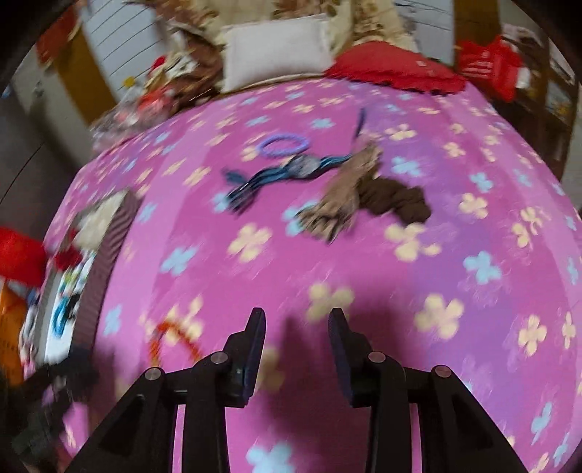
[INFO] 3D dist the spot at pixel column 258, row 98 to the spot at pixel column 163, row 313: 515mm
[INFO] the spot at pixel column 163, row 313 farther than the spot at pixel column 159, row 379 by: 132mm
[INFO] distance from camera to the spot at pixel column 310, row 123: 320mm
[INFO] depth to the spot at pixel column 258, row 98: 443mm
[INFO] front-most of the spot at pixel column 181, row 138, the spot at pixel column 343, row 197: The spot at pixel column 343, row 197
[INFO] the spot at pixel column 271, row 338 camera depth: 166mm
